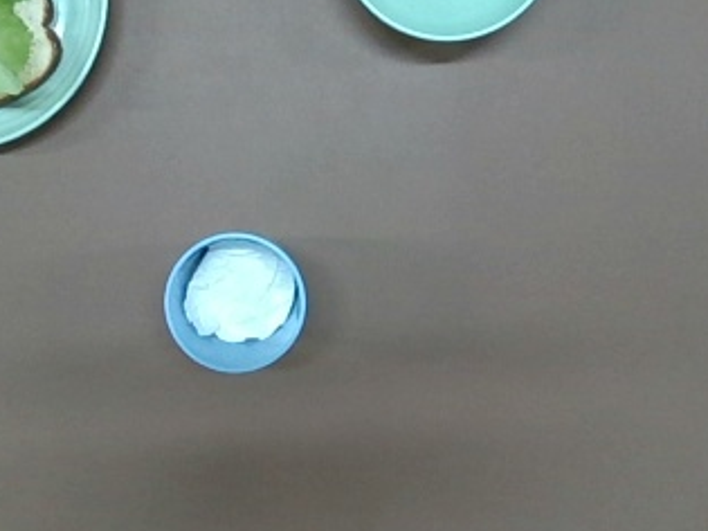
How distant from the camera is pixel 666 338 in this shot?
602 mm

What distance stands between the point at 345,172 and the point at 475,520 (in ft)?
0.840

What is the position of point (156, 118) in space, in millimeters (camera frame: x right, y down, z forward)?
(-131, -97, 568)

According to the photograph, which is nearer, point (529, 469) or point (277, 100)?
point (277, 100)

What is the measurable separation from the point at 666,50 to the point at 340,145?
224mm

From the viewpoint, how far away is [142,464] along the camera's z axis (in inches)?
23.38

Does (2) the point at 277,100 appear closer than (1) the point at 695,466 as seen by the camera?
Yes

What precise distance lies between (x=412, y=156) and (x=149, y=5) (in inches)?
7.82

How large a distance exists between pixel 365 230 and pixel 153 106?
0.531 feet

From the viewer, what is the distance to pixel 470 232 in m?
0.587

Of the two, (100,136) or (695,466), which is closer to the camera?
(100,136)

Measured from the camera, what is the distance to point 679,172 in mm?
589

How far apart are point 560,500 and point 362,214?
0.788ft

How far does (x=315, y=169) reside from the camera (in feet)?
1.895

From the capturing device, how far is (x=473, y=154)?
1.907 feet

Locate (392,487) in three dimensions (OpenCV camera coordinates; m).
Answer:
(0.026, 0.151, 0.604)

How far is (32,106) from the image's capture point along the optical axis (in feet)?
1.807

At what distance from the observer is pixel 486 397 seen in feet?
1.970

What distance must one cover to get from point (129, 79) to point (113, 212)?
88 millimetres

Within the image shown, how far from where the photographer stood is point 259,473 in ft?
1.964

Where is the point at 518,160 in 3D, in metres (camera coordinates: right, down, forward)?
(0.109, -0.070, 0.583)
